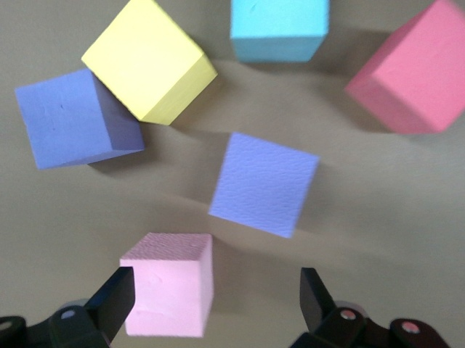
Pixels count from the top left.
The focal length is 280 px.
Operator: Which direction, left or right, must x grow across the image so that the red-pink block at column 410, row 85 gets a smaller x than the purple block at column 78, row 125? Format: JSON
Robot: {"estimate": "left"}
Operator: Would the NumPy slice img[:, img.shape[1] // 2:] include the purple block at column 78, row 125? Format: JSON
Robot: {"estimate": "no"}
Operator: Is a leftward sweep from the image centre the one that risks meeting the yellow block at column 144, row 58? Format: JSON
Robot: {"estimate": "yes"}
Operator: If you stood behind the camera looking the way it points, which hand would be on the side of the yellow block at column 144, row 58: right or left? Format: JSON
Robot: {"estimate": "left"}
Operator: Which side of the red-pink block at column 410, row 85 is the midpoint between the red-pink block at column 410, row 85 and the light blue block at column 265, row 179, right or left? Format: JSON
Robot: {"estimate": "left"}
